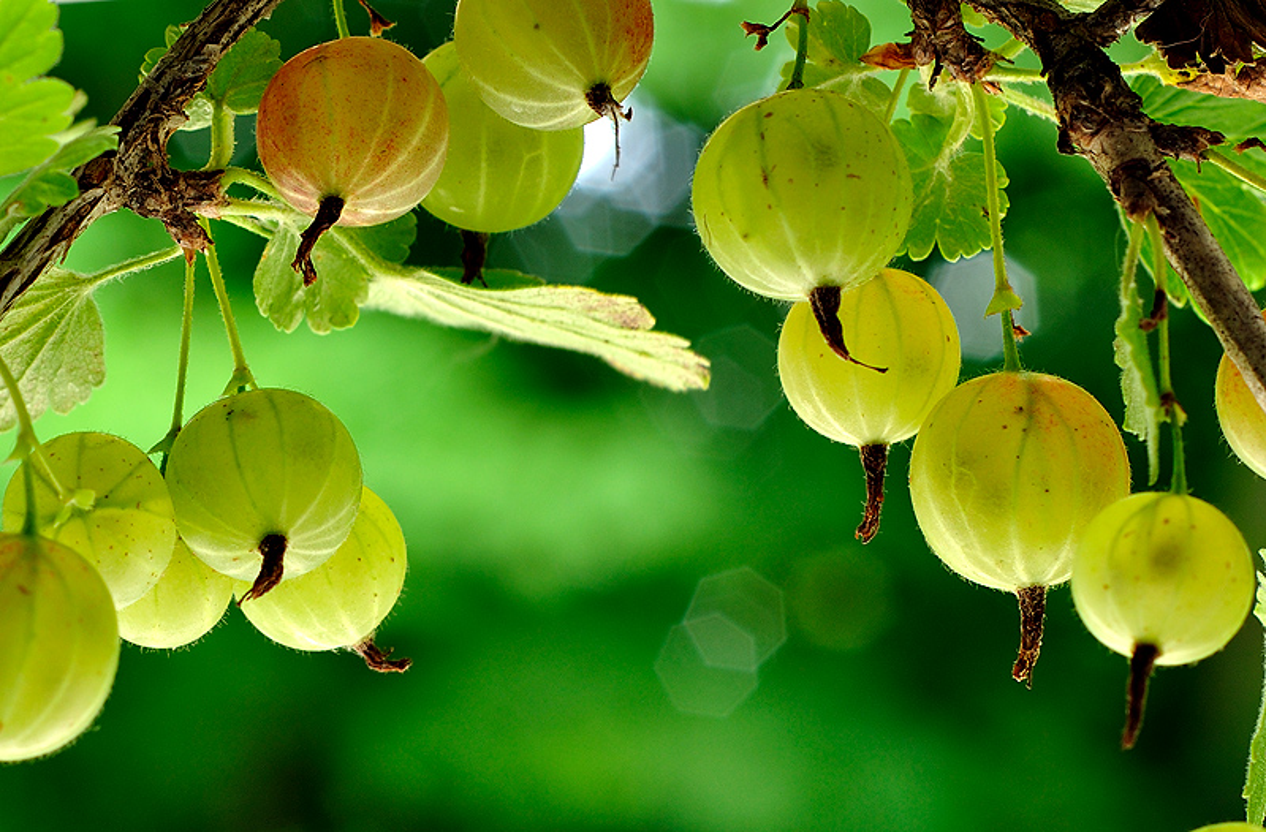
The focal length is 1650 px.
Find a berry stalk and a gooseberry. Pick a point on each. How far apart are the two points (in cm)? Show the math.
Berry stalk: pixel (994, 233), depth ≈ 13.4 cm
Gooseberry: pixel (1015, 486), depth ≈ 11.7 cm
Offset across the image ≈ 2.0 cm
Depth offset = 13.4 - 11.7 = 1.7 cm
Total distance = sqrt(offset across the image^2 + depth offset^2) = sqrt(2.0^2 + 1.7^2) = 2.6 cm
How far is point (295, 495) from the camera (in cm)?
11.8
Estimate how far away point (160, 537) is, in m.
0.120
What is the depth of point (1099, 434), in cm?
11.9
